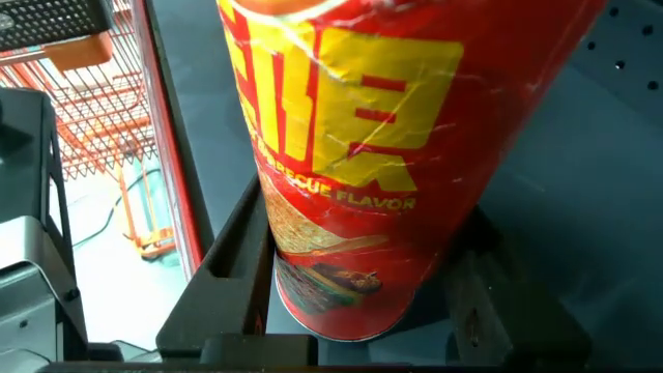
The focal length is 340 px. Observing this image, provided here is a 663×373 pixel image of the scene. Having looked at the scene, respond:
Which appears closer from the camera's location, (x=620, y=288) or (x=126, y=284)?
(x=620, y=288)

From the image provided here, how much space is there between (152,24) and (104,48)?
216 mm

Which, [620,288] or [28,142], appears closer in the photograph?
[620,288]

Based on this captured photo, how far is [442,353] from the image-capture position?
0.153 meters

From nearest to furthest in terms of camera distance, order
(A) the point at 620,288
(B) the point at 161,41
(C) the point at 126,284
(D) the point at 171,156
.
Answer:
1. (A) the point at 620,288
2. (D) the point at 171,156
3. (B) the point at 161,41
4. (C) the point at 126,284

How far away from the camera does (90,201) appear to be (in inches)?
49.34

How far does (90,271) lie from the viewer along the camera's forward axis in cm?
113.6

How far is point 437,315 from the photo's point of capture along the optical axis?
16.2 cm

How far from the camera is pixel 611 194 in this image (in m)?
0.195

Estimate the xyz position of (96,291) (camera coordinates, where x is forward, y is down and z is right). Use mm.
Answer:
(1106, 343, -764)

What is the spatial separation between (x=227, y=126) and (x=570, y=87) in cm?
24.7

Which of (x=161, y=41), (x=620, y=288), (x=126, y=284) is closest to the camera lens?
(x=620, y=288)

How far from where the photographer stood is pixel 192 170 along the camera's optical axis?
8.77 inches

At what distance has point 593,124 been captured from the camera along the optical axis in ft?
0.732

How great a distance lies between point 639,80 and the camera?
234mm

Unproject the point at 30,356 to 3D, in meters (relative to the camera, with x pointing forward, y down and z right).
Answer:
(0.282, 0.142, -0.249)

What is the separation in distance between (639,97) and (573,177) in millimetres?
94

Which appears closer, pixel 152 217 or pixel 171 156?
pixel 171 156

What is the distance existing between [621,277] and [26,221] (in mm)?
445

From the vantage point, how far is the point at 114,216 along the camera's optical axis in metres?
1.234

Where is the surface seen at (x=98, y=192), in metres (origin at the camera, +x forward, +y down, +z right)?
(1.263, 0.020, -0.864)

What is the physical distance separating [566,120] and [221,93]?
0.244 m

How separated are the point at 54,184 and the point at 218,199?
0.908 ft
